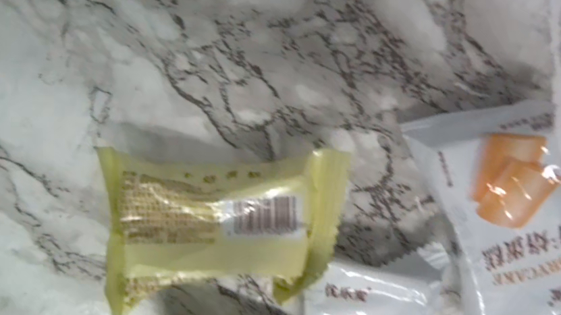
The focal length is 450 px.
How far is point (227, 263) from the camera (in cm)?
14.3
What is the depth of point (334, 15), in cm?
16.3
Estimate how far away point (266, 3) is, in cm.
16.0
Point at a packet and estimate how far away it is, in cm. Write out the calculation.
Location: (204, 221)
Edge pixels: (110, 233), (336, 233)
Size in pixels = 336 − 110 = 226 px
Actual size ≈ 7.3 cm
Depth = focal length × actual size ÷ size in pixels = 450 × 7.3 ÷ 226 = 14.5 cm
